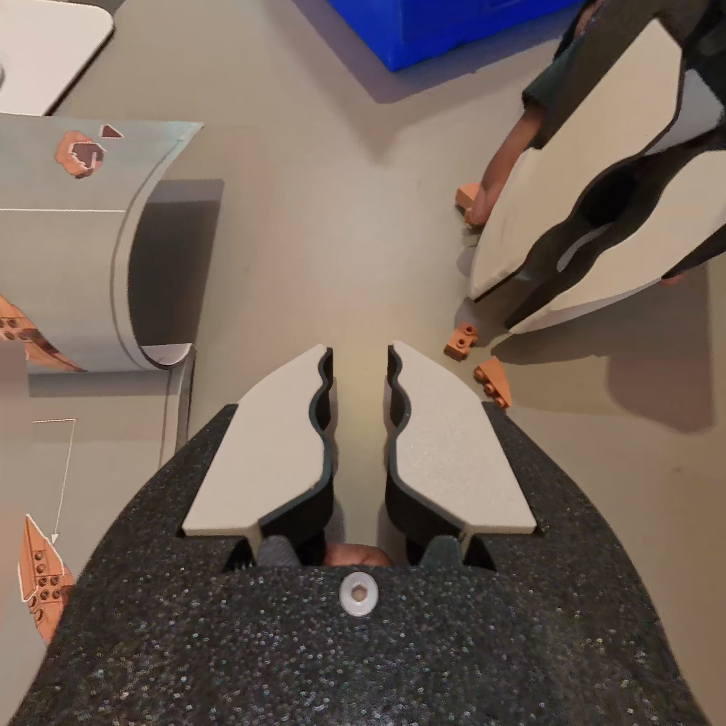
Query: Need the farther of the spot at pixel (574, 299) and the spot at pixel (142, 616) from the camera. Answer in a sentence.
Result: The spot at pixel (574, 299) sits farther back.
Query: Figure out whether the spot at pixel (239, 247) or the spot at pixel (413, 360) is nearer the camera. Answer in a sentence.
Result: The spot at pixel (413, 360) is closer.
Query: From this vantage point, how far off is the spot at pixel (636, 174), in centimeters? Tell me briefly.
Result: Estimated at 14.6 cm.
